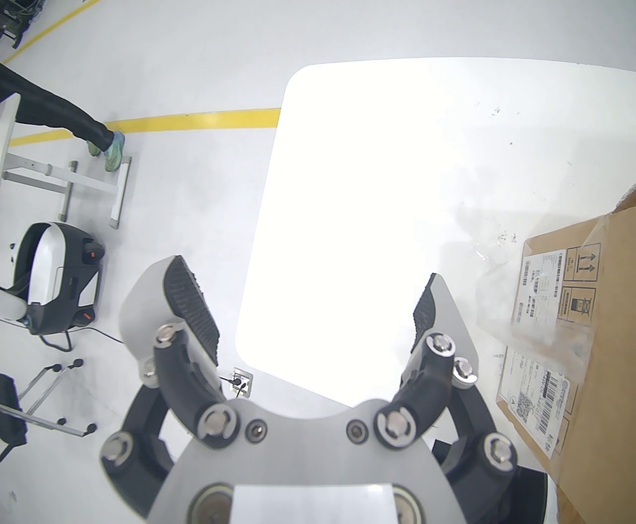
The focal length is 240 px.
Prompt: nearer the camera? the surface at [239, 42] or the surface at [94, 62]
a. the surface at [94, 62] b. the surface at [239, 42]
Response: b

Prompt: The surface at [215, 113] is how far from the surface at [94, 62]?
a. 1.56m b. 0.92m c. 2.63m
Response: a

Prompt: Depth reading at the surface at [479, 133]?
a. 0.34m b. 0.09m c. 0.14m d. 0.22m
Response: a

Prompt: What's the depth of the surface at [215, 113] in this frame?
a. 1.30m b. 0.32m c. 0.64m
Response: a

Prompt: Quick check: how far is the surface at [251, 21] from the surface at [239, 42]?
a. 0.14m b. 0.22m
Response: a

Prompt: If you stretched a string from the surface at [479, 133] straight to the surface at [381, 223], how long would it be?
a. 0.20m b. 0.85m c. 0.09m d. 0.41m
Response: a

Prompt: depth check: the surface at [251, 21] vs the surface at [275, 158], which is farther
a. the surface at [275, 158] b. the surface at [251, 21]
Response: b

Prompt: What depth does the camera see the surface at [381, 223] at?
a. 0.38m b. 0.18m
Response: a

